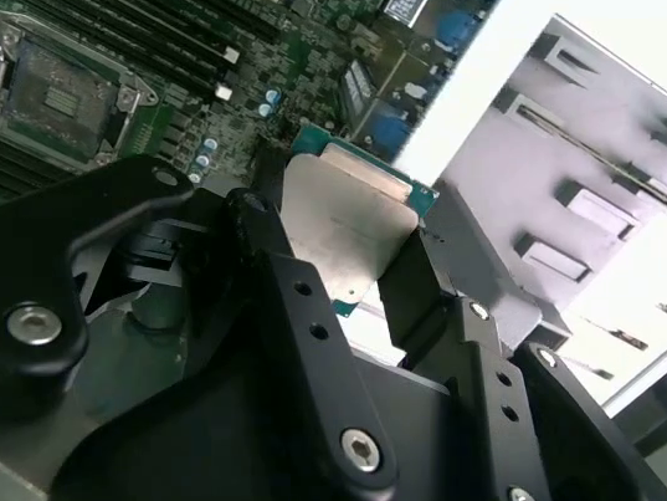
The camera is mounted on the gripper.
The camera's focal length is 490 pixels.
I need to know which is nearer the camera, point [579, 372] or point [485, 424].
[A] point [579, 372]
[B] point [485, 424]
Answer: [B]
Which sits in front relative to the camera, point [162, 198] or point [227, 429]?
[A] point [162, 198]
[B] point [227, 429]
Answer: [B]
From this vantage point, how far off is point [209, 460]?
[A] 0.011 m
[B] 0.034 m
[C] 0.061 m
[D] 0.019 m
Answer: [C]
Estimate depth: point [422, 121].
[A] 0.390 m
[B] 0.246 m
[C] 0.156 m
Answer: [C]
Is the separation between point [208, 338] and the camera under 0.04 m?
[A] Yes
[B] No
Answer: [B]
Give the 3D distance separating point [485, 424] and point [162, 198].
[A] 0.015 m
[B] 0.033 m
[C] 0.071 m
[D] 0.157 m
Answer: [C]
